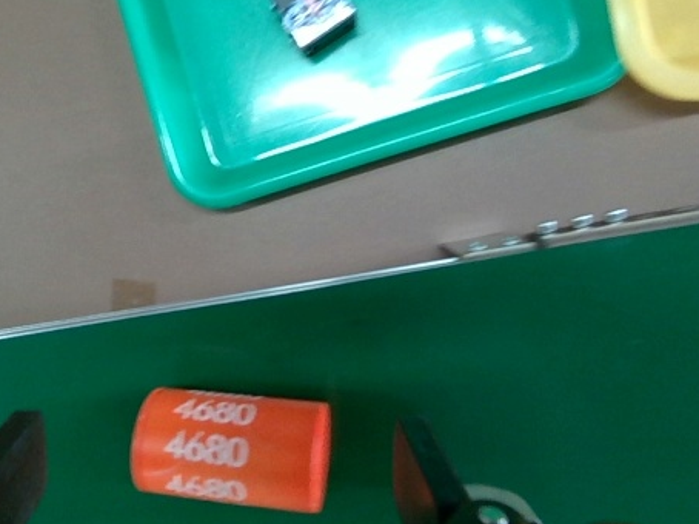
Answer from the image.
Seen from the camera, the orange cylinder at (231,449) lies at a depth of 25cm.
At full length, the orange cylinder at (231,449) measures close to 9cm.
